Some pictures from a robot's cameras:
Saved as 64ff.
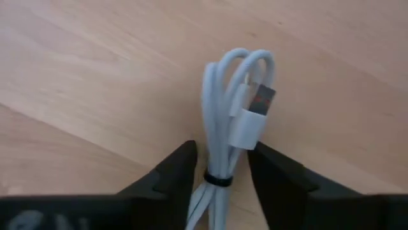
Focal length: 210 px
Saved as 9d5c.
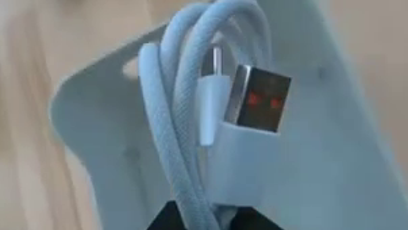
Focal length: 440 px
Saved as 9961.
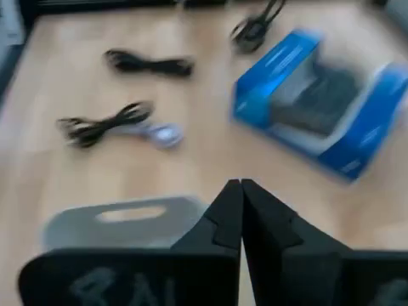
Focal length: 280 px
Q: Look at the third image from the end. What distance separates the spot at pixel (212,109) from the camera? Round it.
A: It's roughly 8 cm from the lens.
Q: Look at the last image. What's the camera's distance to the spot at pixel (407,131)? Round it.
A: It's 38 cm away.
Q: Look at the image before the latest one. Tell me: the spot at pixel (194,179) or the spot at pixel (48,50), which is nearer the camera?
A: That's the spot at pixel (194,179).
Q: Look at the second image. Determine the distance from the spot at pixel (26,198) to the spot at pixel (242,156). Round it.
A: About 26 cm.
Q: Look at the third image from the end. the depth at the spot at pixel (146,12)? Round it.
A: 10 cm, roughly.
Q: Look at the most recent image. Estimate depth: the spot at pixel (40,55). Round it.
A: 50 cm, roughly.
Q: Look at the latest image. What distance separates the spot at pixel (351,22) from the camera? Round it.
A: The camera is 57 cm from the spot at pixel (351,22).
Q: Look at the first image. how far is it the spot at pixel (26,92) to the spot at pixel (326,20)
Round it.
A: Looks like 15 cm.
